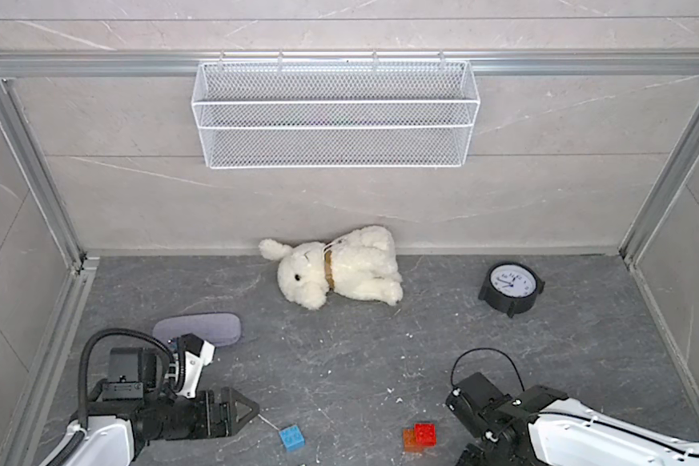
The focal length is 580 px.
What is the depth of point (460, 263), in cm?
121.3
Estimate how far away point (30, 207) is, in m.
1.104
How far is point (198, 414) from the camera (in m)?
0.795
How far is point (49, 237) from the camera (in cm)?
119.0
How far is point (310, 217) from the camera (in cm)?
119.9
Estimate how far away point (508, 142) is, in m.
1.061
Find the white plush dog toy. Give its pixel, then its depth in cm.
(360, 260), 107.7 cm
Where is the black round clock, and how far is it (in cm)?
(510, 288), 113.2 cm
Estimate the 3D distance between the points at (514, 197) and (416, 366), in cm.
40.3
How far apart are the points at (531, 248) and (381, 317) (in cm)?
38.9
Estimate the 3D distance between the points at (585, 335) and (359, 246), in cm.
46.1
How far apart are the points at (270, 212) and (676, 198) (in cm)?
79.3
